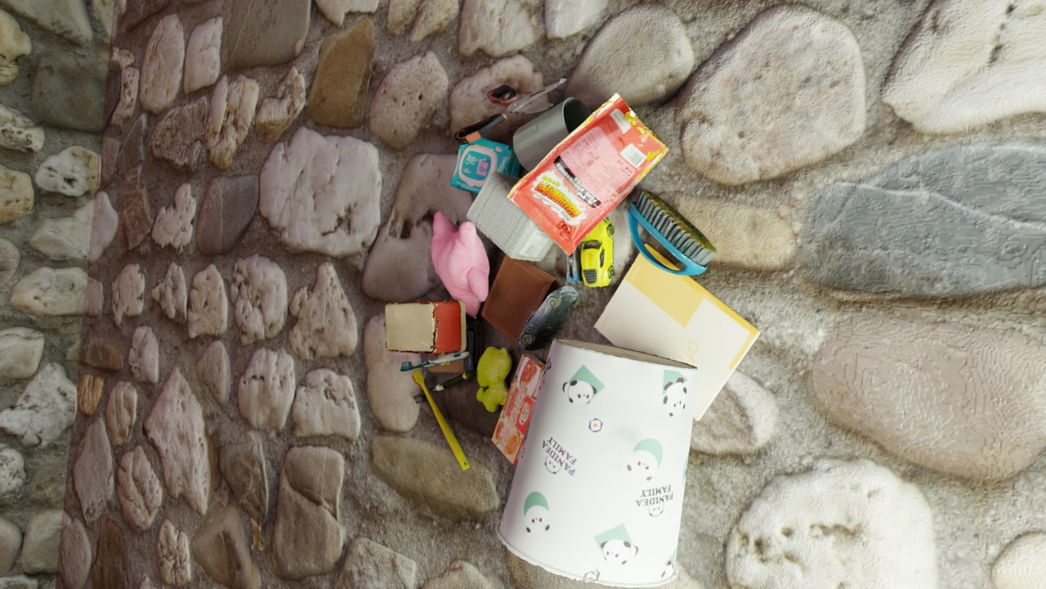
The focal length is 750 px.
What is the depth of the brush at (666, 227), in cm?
99.0
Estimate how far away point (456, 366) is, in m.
1.246
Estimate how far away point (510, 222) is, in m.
1.103
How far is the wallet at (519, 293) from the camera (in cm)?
117.4
